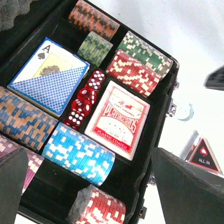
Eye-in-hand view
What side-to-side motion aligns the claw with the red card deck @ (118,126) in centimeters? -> right by 3.6 cm
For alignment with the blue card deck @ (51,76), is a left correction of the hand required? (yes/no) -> yes
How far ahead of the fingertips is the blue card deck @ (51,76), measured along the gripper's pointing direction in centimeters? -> ~13.2 cm
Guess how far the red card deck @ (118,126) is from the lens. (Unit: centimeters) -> ~27.3 cm
